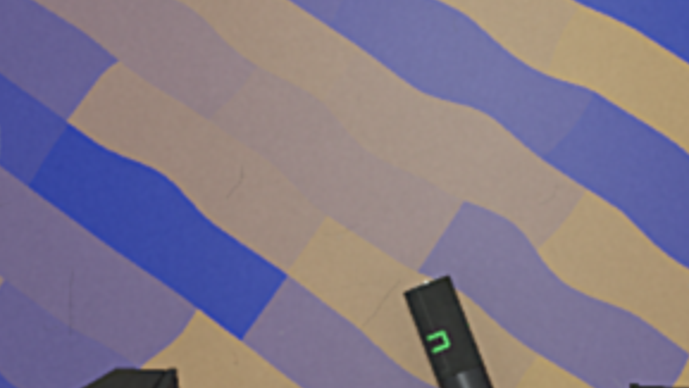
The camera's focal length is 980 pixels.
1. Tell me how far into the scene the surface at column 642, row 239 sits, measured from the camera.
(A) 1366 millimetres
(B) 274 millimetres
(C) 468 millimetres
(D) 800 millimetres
B
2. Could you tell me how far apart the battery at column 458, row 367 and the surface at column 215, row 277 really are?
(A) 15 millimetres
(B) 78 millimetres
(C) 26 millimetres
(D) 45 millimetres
B
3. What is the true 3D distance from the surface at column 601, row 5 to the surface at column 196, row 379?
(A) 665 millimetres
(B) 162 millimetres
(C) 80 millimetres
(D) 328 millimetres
B
